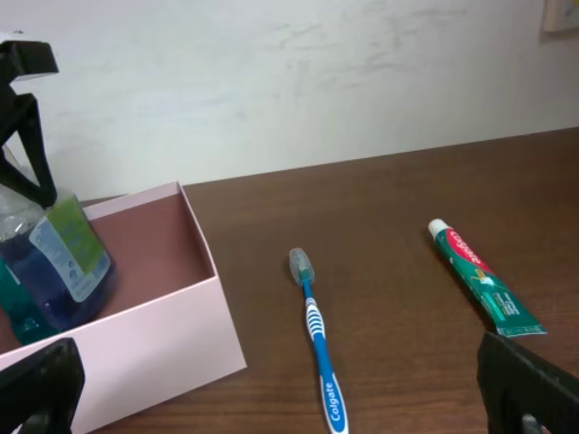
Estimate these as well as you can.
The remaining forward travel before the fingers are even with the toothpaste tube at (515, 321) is 15.5 cm.
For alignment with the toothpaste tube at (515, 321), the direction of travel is right.
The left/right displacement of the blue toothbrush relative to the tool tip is 3.0 cm to the right.
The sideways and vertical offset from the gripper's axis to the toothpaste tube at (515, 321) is 17.8 cm to the right and 11.6 cm down.
